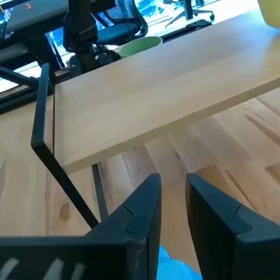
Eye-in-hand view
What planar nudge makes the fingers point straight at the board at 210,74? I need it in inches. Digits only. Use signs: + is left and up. (-2.2, 1.0)
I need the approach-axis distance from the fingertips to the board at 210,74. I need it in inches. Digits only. 7.7
